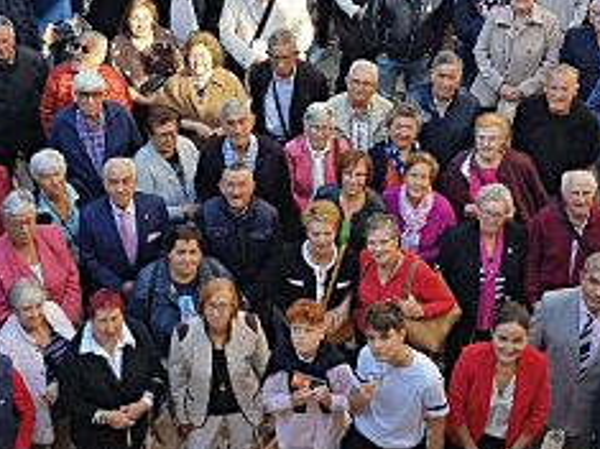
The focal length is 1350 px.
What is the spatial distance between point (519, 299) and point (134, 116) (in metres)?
2.88

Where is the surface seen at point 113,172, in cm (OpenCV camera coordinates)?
(-107, -30, 773)

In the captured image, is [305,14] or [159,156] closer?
[159,156]

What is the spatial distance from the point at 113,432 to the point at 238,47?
133 inches

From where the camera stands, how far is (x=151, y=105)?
8641 millimetres

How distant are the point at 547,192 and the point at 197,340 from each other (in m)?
2.78

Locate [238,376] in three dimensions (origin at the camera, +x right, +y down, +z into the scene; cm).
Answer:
(-34, 84, 744)

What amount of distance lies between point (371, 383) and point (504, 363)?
2.28 ft

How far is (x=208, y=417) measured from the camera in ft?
25.4

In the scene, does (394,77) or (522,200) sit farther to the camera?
(394,77)

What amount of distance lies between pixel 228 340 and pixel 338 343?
101 cm

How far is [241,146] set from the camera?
8.23 metres

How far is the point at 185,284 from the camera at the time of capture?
745cm

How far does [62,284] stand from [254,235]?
3.74 ft

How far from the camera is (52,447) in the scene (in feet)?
27.0

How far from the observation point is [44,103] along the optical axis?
352 inches

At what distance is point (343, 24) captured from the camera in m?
10.1

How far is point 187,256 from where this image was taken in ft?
24.1

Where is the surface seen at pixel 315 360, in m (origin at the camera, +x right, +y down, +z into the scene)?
(0.08, 0.72, 7.11)

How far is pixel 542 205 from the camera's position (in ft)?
27.6

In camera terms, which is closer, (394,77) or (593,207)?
(593,207)
